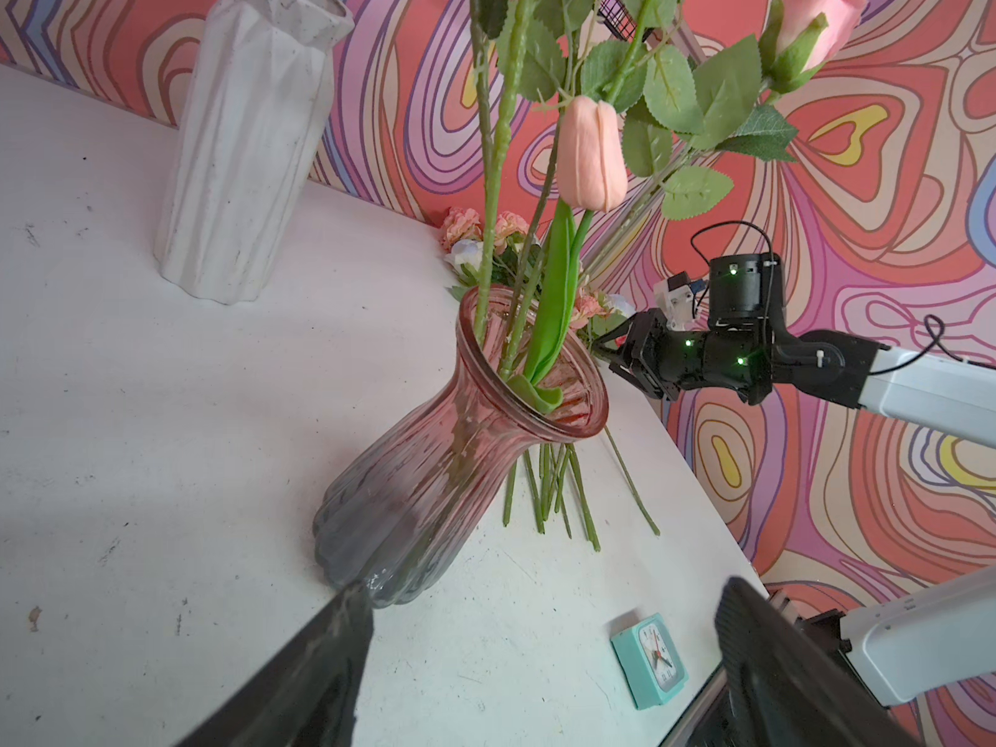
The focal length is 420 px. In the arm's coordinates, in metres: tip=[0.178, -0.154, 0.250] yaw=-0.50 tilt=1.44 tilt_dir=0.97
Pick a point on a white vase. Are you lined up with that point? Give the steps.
White vase: at (261, 91)
Spot straight below the gripper: below the image
Offset right in the image ≈ -0.186 m
Offset up in the image ≈ 0.274 m
Image right, in the arm's axes = (cos(yaw), sin(yaw)) = (cos(-0.50), sin(-0.50)) = (0.878, -0.479)
Image up, in the arm's axes = (-sin(yaw), cos(yaw)) = (0.479, 0.878)
Move = offset right × image right + offset up × image up = -0.186 × (0.878, -0.479) + 0.274 × (0.479, 0.878) = (-0.032, 0.330) m
Goal = tip + move = (0.178, -0.154) + (-0.032, 0.330) = (0.146, 0.176) m
Length of the move = √((-0.032)² + 0.330²) = 0.332 m
Lined up (within 0.02 m)? 0.332 ≥ 0.02, so no
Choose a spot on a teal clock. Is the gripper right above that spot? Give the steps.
Teal clock: at (655, 673)
Spot straight below the gripper: below the image
Offset right in the image ≈ 0.306 m
Offset up in the image ≈ 0.113 m
Image right, in the arm's axes = (cos(yaw), sin(yaw)) = (cos(-0.50), sin(-0.50)) = (0.878, -0.479)
Image up, in the arm's axes = (-sin(yaw), cos(yaw)) = (0.479, 0.878)
Move = offset right × image right + offset up × image up = 0.306 × (0.878, -0.479) + 0.113 × (0.479, 0.878) = (0.323, -0.047) m
Goal = tip + move = (0.178, -0.154) + (0.323, -0.047) = (0.501, -0.201) m
Length of the move = √(0.323² + (-0.047)²) = 0.326 m
Lined up (within 0.02 m)? 0.326 ≥ 0.02, so no
